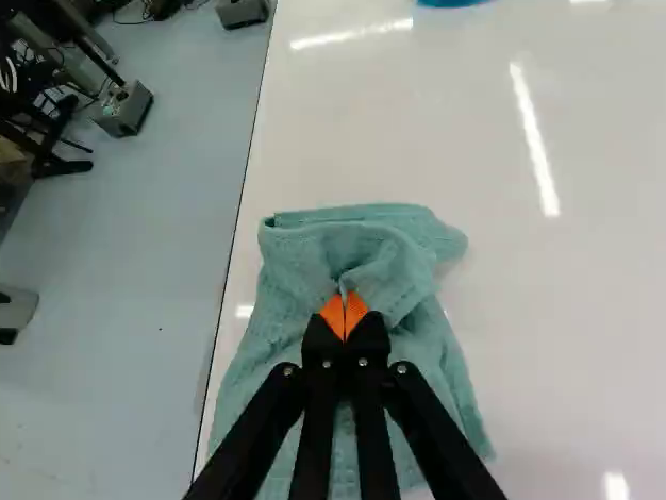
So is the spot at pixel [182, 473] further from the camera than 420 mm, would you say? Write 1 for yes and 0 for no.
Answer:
1
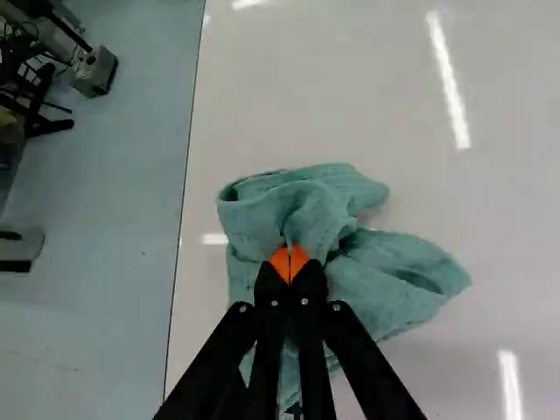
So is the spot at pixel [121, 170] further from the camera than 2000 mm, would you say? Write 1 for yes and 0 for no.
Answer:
0
